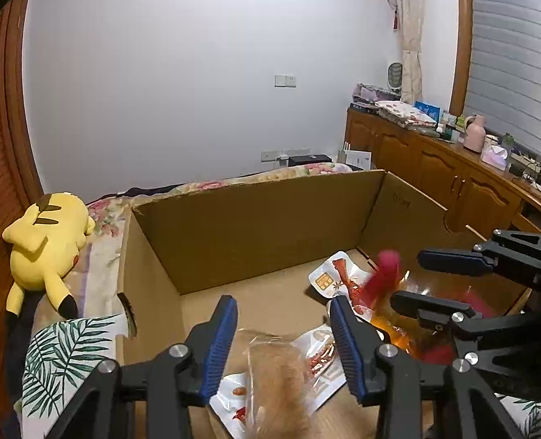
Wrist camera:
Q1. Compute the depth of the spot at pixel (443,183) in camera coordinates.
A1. ~123.4 cm

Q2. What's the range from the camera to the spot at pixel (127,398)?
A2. ~5.9 cm

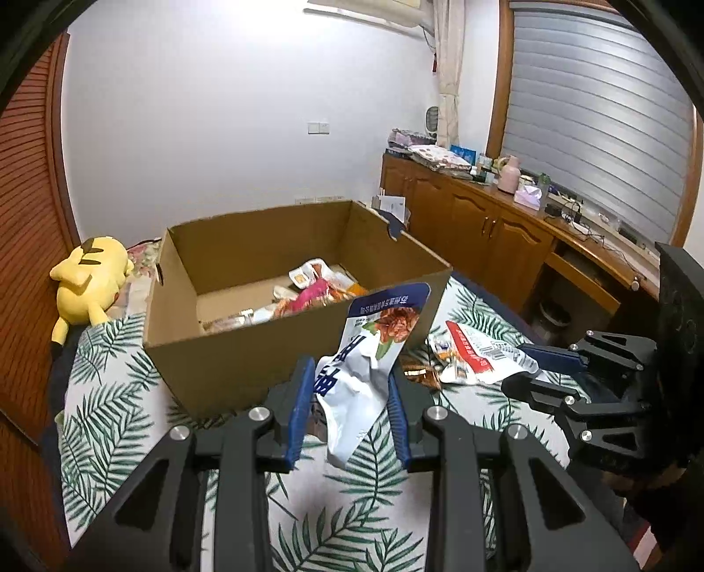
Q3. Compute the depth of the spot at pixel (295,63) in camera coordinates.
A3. ~134.6 cm

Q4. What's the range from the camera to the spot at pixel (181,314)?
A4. ~28.0 cm

